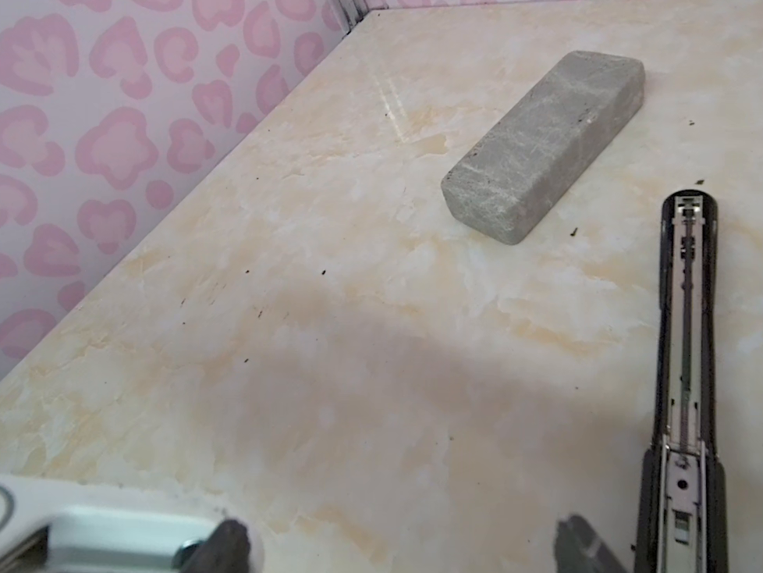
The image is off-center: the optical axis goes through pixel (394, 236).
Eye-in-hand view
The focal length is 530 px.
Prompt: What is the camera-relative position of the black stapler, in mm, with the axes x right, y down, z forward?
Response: [136, 43, 245]

